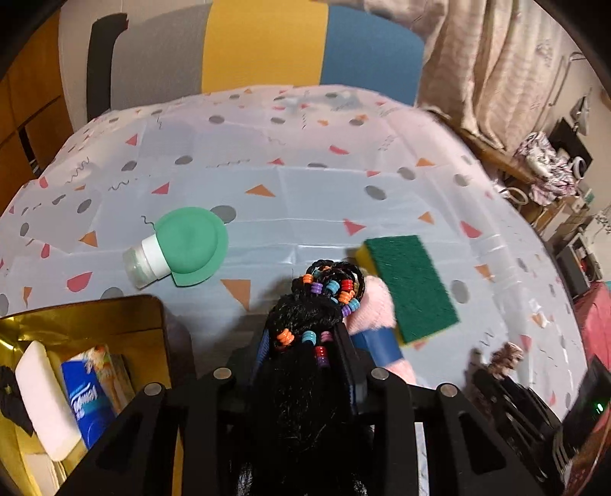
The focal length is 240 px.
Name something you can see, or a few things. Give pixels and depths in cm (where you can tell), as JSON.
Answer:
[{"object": "gold box", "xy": [88, 323]}, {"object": "patterned tablecloth", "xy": [305, 182], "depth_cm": 28.2}, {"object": "green-capped bottle", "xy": [180, 248], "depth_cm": 16.4}, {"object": "blue tissue pack", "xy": [90, 397]}, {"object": "white sponge", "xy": [44, 401]}, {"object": "towel", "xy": [373, 305], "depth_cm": 16.1}]

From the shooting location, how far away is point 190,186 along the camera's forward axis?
255 millimetres

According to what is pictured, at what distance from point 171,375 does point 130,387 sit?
67mm

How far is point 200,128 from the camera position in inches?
13.30

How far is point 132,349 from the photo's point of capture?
0.135 metres

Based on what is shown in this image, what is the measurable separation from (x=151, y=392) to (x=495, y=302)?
0.344m

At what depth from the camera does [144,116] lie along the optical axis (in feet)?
1.226

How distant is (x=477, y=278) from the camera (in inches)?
9.46

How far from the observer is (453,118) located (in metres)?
0.693

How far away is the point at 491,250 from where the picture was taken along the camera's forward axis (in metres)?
0.256

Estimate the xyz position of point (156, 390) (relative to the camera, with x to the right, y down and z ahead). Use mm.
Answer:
(-51, 44, 63)

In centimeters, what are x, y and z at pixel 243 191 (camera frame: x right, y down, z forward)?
(-6.6, -8.7, 25.7)

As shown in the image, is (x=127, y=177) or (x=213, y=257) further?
(x=127, y=177)

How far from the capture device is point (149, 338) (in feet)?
0.468

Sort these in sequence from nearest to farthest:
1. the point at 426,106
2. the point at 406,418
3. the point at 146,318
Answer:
the point at 406,418 < the point at 146,318 < the point at 426,106

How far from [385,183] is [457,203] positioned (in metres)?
0.125

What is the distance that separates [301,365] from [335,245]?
155 millimetres
